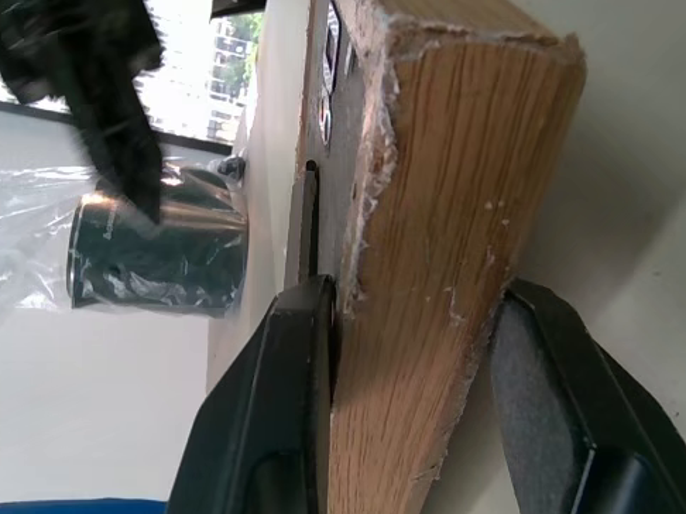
The depth gap between pixel x=453, y=384 and the farther pixel x=76, y=54 is 10.6 cm.
Pixel x=515, y=161 and pixel x=453, y=384 sit about 4.4 cm from each other.
As far as I can tell, pixel x=112, y=146 is 20.9 cm from the camera.
